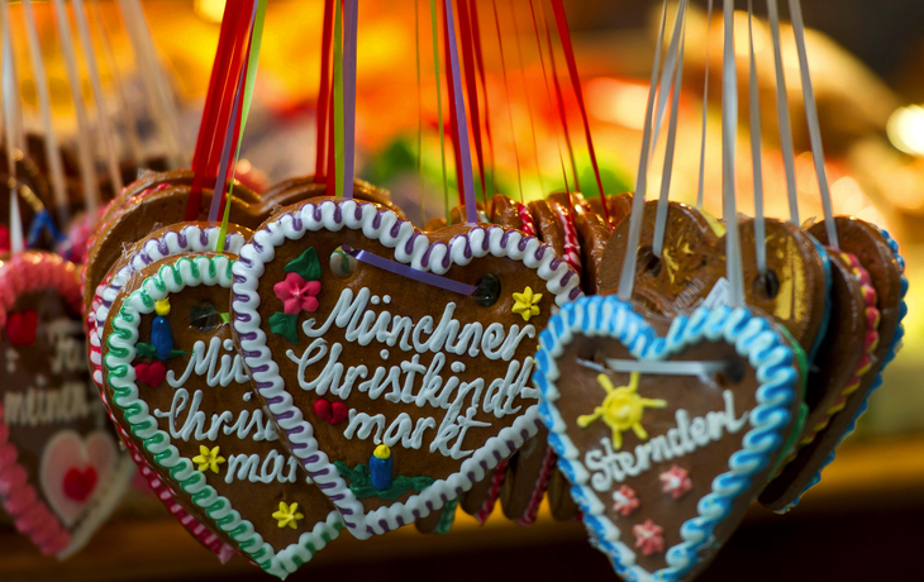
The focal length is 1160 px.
**Question:** If I'm looking through this camera, how far away is the purple ribbon @ <409, 271>?
[A] 50 cm
[B] 33 cm
**Answer:** A

